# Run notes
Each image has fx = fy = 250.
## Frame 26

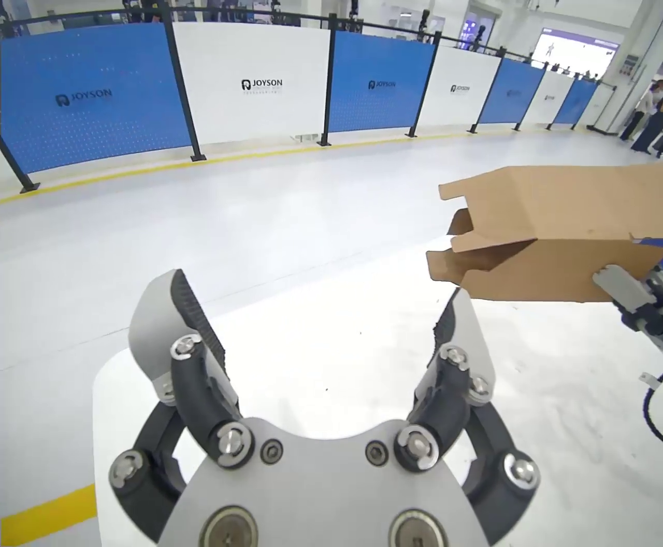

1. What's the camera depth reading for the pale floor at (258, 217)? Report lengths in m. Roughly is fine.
~1.8 meters
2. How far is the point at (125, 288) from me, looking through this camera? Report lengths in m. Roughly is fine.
~1.3 meters
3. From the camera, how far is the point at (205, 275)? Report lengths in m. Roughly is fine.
~1.4 meters
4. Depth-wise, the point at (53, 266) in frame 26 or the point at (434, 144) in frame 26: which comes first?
the point at (53, 266) in frame 26
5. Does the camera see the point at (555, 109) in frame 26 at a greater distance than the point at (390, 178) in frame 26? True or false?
true
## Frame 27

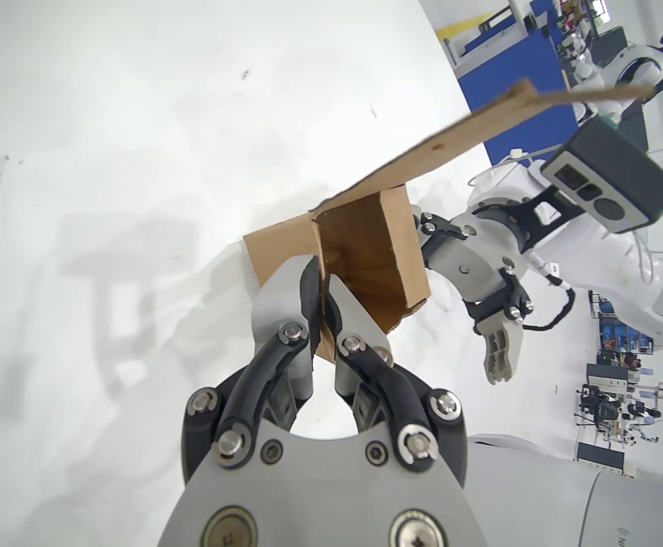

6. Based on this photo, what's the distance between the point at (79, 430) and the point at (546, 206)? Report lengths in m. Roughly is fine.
~0.4 meters
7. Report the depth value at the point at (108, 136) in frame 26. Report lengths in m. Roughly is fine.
~1.9 meters
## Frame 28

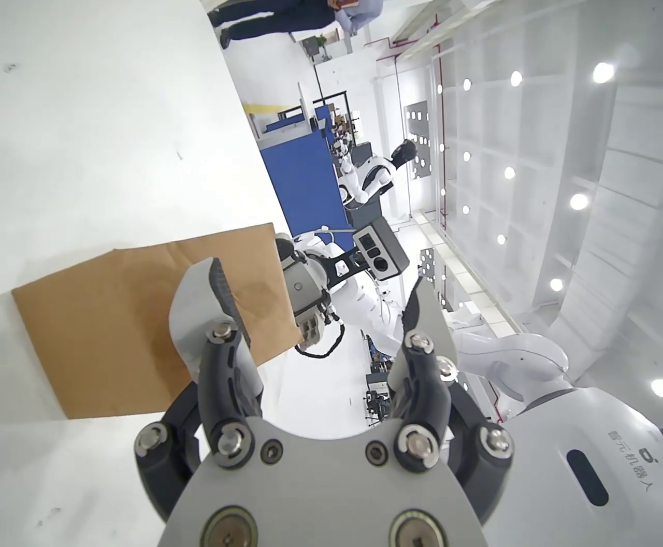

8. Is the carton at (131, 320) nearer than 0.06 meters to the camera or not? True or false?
false
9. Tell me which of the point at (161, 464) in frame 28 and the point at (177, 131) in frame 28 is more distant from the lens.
the point at (177, 131) in frame 28
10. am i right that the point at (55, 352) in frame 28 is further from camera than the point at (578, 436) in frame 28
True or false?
false
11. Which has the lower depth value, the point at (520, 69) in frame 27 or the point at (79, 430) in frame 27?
the point at (79, 430) in frame 27
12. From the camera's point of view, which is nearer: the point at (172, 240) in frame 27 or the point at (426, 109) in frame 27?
the point at (172, 240) in frame 27
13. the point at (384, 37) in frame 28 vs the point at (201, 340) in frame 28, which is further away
the point at (384, 37) in frame 28
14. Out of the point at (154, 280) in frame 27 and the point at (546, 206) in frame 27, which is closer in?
the point at (154, 280) in frame 27
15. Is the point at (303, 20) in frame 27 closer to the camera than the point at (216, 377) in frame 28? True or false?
false
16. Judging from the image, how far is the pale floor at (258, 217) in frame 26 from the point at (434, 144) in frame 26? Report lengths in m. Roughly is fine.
~2.8 meters
